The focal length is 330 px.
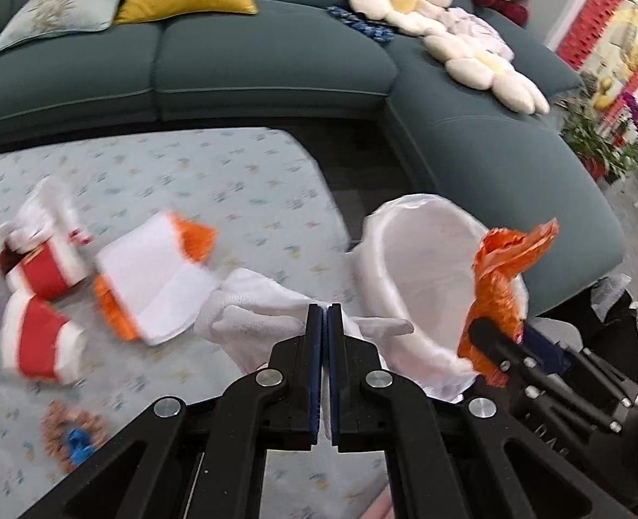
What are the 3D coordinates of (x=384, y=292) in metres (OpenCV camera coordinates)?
(0.069, 0.035, 0.346)

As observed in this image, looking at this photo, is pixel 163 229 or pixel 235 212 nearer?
pixel 163 229

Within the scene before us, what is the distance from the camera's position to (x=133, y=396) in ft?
0.849

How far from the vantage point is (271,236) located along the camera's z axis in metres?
0.389

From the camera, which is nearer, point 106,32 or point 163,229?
point 163,229

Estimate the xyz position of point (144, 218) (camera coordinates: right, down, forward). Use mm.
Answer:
(-209, -45, 355)

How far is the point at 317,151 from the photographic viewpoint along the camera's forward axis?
1140 mm

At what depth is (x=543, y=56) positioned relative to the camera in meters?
1.061

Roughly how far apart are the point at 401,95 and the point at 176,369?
898 mm

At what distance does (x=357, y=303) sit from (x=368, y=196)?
785 mm

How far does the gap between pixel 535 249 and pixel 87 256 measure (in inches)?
16.27

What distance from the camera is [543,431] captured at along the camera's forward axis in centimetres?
9.7

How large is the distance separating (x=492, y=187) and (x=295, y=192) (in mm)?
481

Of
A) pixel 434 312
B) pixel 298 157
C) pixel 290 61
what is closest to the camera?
pixel 298 157

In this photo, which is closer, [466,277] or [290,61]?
[466,277]

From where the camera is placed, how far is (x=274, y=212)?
0.407 metres

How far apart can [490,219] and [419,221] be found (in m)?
0.285

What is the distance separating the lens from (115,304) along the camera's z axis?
27.6cm

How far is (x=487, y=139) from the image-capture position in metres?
0.725

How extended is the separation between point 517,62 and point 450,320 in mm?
1318

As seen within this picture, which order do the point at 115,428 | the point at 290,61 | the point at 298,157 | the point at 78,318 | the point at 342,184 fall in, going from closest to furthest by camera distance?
the point at 115,428, the point at 78,318, the point at 298,157, the point at 290,61, the point at 342,184

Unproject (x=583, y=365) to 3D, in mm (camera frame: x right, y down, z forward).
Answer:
(160, 70, 148)

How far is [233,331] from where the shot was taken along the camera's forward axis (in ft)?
0.459
